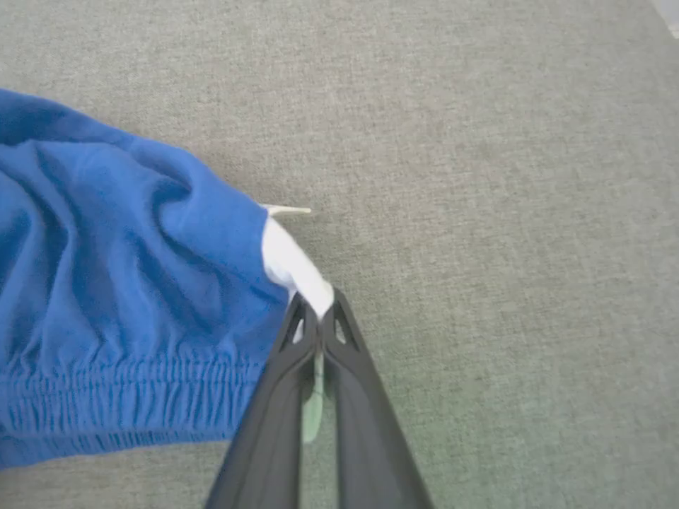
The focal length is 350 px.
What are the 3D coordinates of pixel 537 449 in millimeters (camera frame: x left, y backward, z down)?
(-67, -114, 66)

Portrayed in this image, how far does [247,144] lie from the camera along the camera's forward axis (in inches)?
5.85

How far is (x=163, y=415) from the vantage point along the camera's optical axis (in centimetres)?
11.1

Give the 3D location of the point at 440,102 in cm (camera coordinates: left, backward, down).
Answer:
(-4.4, -15.9, -6.6)

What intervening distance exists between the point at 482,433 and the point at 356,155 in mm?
115

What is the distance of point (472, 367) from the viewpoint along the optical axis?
0.400 feet

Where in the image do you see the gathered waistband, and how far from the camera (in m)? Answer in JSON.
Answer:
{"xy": [108, 396], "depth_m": 0.111}

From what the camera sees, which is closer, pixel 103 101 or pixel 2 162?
pixel 2 162

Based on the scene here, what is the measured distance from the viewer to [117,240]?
12.4cm

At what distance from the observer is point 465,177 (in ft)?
0.478

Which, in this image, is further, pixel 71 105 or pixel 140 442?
pixel 71 105

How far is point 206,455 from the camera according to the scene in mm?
113

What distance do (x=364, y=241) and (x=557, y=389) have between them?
0.283ft

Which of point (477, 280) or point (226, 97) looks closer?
point (477, 280)

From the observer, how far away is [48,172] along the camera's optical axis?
129mm

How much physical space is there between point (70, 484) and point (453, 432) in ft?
0.443

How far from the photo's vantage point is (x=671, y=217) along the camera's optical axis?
0.143 m

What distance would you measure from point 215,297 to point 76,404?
0.060 m
